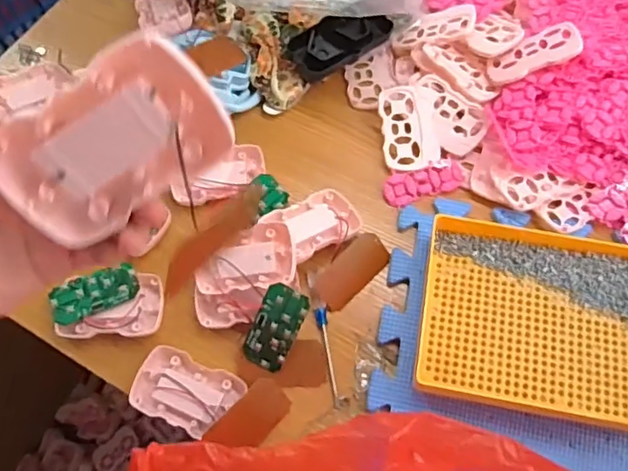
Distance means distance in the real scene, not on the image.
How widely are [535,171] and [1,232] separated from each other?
1.473ft

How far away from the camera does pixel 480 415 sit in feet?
1.48

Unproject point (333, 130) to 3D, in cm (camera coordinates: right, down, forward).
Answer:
(2.0, -10.8, 58.0)

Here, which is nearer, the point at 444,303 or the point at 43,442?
the point at 444,303

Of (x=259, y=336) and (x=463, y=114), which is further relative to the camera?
(x=463, y=114)

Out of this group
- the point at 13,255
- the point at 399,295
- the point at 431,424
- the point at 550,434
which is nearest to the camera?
the point at 13,255

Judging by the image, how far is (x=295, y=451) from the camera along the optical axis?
381mm

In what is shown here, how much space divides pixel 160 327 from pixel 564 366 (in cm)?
34.1

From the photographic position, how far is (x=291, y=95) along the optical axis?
1.882 ft

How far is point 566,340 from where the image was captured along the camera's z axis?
1.535 feet

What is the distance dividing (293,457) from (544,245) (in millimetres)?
278

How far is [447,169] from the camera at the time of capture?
54.1 centimetres

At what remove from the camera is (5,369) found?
3.182 feet

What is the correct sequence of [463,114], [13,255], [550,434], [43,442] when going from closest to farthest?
[13,255] → [550,434] → [463,114] → [43,442]

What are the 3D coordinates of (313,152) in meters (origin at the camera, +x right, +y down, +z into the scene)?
(0.000, -0.084, 0.574)

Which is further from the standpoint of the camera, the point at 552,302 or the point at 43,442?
the point at 43,442

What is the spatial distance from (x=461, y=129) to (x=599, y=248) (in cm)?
17.0

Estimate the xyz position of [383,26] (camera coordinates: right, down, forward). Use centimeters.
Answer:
(7.2, -21.6, 58.3)

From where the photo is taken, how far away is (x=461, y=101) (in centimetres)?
56.0

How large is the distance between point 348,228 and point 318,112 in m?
0.14

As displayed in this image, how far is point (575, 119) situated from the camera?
0.53 metres

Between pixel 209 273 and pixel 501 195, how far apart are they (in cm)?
27.8

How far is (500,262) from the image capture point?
49.0 cm
